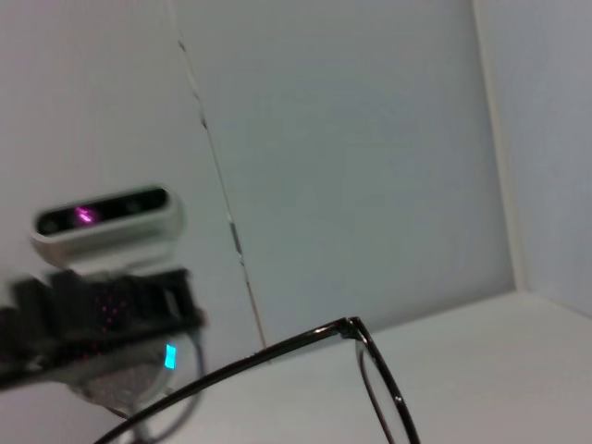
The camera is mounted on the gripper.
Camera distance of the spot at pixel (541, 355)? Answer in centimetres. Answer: 63.8 centimetres
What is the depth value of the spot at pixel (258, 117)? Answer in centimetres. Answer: 74.1 centimetres
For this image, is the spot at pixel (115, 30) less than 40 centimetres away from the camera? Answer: No
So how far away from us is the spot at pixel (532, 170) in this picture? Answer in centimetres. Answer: 75.6 centimetres
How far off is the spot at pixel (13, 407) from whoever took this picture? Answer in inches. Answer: 29.0 inches
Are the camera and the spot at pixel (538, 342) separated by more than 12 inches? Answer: Yes
